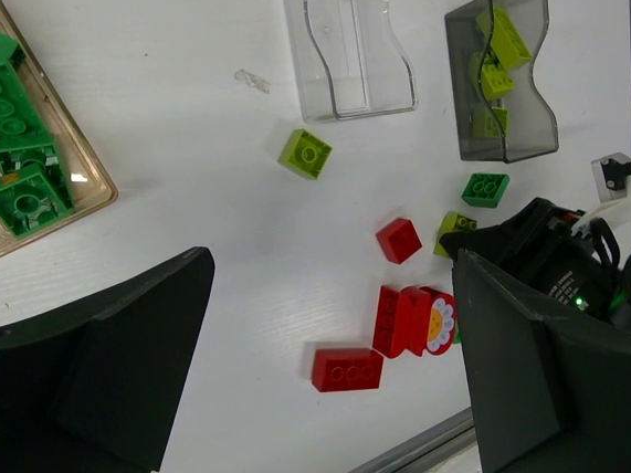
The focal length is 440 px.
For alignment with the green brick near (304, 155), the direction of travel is left.
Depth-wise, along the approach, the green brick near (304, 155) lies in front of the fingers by 193 mm.
